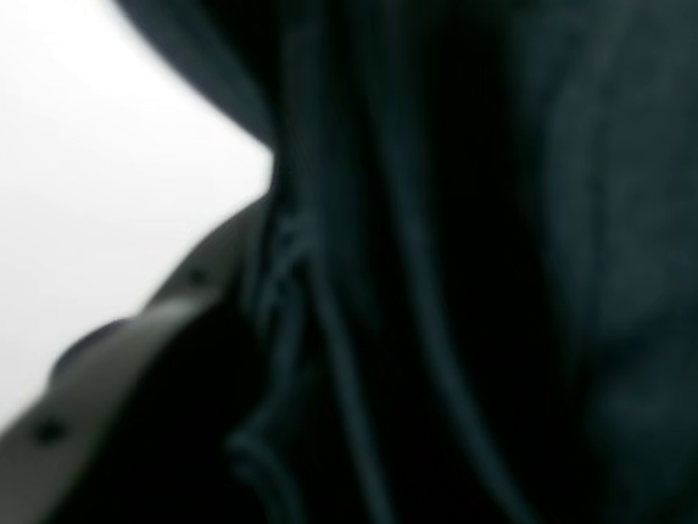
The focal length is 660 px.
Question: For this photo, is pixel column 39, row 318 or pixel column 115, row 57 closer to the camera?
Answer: pixel column 115, row 57

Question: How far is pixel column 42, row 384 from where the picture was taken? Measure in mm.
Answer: 246

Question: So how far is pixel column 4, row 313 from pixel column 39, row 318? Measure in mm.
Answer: 15

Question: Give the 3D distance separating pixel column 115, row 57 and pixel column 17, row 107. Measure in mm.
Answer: 41

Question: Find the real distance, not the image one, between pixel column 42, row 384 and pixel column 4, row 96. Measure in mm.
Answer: 102

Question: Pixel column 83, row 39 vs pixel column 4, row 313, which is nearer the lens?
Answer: pixel column 83, row 39

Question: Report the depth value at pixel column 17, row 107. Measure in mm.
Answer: 215

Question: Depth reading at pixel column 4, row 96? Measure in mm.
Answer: 216

